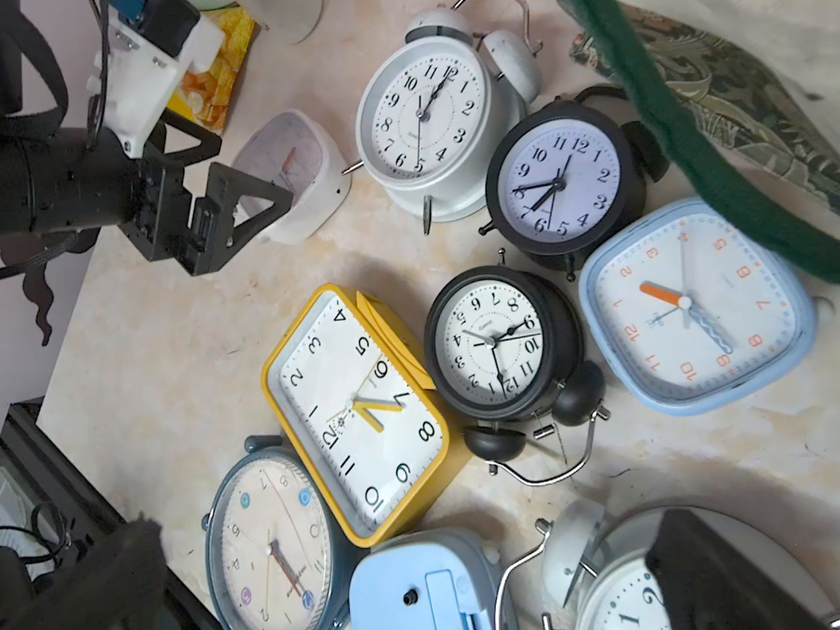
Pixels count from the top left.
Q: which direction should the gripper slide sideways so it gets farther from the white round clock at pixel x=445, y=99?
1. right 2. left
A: 2. left
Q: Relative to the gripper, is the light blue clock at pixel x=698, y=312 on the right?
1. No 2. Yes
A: 2. Yes
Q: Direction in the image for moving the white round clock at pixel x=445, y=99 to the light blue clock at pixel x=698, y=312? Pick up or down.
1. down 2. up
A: 1. down
